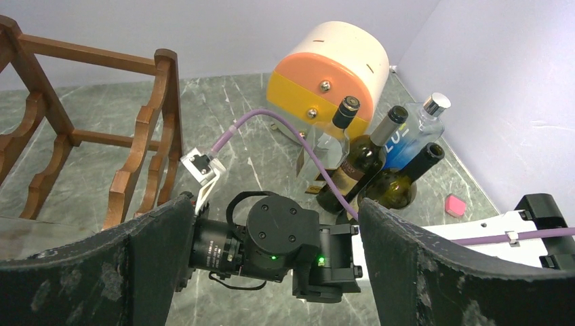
are the fingers sitting to the left of the wine bottle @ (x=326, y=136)? Answer yes or no.
Answer:
Yes.
Hey, the place where the wine bottle @ (x=326, y=136) is: how would the black cap @ (x=348, y=108) have to move to get there, in the camera's left/right, up/down and forward/back? I need it in cm.
Answer:
Left 2.6 cm, down 3.7 cm, forward 5.2 cm.
